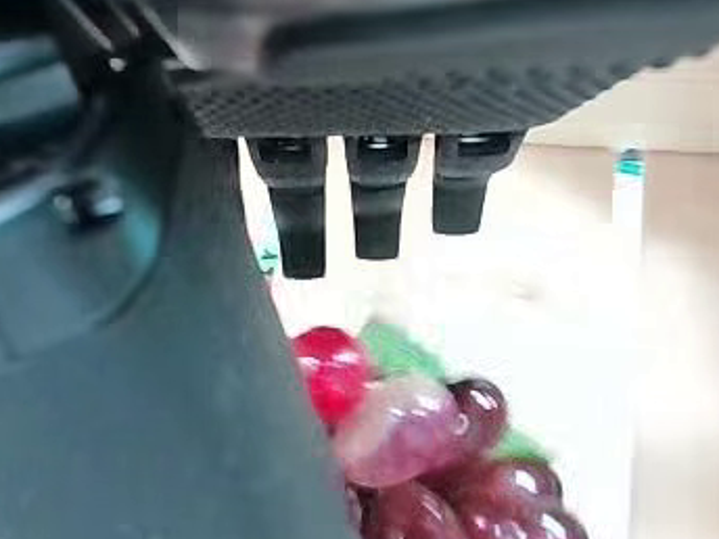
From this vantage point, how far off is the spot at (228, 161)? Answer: 6.9 cm
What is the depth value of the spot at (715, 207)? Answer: 24.6 cm
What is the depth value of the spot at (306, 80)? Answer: 6.6 cm
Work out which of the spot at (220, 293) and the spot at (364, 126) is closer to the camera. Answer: The spot at (220, 293)
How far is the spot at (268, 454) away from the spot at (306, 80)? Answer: 3.9 cm
